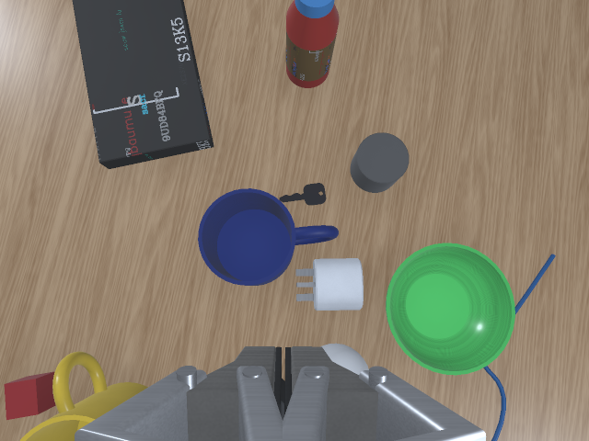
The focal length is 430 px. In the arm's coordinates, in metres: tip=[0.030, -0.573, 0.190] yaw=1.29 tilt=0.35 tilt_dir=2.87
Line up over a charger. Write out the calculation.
Charger: at (334, 284)
Where the gripper would land: (284, 317)
Gap right in the image ≈ 0.040 m
Gap up in the image ≈ 0.029 m
Image right, in the arm's axes = (cos(yaw), sin(yaw)) = (cos(1.29), sin(1.29)) = (0.277, 0.961)
Image up, in the arm's axes = (-sin(yaw), cos(yaw)) = (-0.961, 0.277)
Move = gap right × image right + gap up × image up = 0.040 × (0.277, 0.961) + 0.029 × (-0.961, 0.277) = (-0.017, 0.046) m
New position = tip + move = (0.030, -0.573) + (-0.017, 0.046) = (0.013, -0.527) m
Length of the move = √((-0.017)² + 0.046²) = 0.049 m
Lined up before the move (within 0.02 m)? 0.049 ≥ 0.02, so no
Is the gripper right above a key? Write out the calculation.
Key: at (308, 195)
Where the gripper would land: (284, 317)
Gap right in the image ≈ 0.022 m
Gap up in the image ≈ 0.112 m
Image right, in the arm's axes = (cos(yaw), sin(yaw)) = (cos(1.29), sin(1.29)) = (0.277, 0.961)
Image up, in the arm's axes = (-sin(yaw), cos(yaw)) = (-0.961, 0.277)
Move = gap right × image right + gap up × image up = 0.022 × (0.277, 0.961) + 0.112 × (-0.961, 0.277) = (-0.102, 0.052) m
New position = tip + move = (0.030, -0.573) + (-0.102, 0.052) = (-0.072, -0.521) m
Length of the move = √((-0.102)² + 0.052²) = 0.114 m
Lined up (within 0.02 m)? 0.114 ≥ 0.02, so no
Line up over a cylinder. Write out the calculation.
Cylinder: at (379, 163)
Where the gripper would land: (284, 317)
Gap right in the image ≈ 0.081 m
Gap up in the image ≈ 0.134 m
Image right, in the arm's axes = (cos(yaw), sin(yaw)) = (cos(1.29), sin(1.29)) = (0.277, 0.961)
Image up, in the arm's axes = (-sin(yaw), cos(yaw)) = (-0.961, 0.277)
Move = gap right × image right + gap up × image up = 0.081 × (0.277, 0.961) + 0.134 × (-0.961, 0.277) = (-0.106, 0.115) m
New position = tip + move = (0.030, -0.573) + (-0.106, 0.115) = (-0.076, -0.458) m
Length of the move = √((-0.106)² + 0.115²) = 0.156 m
Lined up before the move (within 0.02 m)? 0.156 ≥ 0.02, so no
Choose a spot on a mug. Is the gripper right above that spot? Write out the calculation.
Mug: at (253, 237)
Where the gripper would land: (284, 317)
Gap right in the image ≈ -0.029 m
Gap up in the image ≈ 0.072 m
Image right, in the arm's axes = (cos(yaw), sin(yaw)) = (cos(1.29), sin(1.29)) = (0.277, 0.961)
Image up, in the arm's axes = (-sin(yaw), cos(yaw)) = (-0.961, 0.277)
Move = gap right × image right + gap up × image up = -0.029 × (0.277, 0.961) + 0.072 × (-0.961, 0.277) = (-0.077, -0.008) m
New position = tip + move = (0.030, -0.573) + (-0.077, -0.008) = (-0.047, -0.581) m
Length of the move = √((-0.077)² + (-0.008)²) = 0.077 m
Lined up (within 0.02 m)? 0.077 ≥ 0.02, so no
